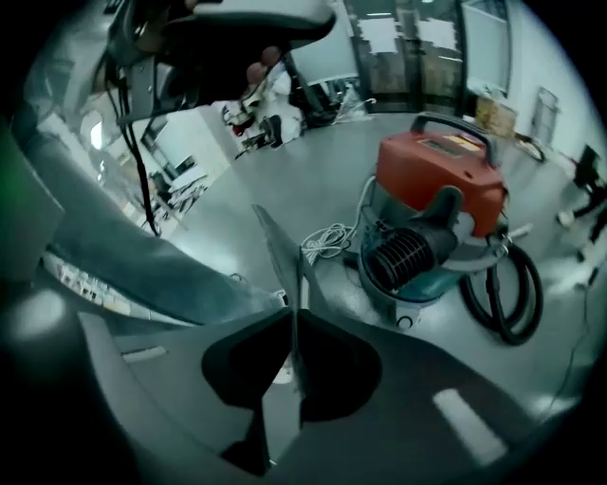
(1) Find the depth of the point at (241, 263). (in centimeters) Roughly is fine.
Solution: It's roughly 70 centimeters from the lens.
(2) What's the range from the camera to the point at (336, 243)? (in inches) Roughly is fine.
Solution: 24 inches.
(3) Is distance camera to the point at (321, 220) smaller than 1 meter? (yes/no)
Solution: yes
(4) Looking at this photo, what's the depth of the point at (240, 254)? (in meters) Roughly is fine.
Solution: The camera is 0.74 meters from the point at (240, 254).
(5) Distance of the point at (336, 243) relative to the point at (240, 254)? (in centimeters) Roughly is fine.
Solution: Roughly 50 centimeters in a straight line.
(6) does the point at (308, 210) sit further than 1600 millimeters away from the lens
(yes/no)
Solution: no
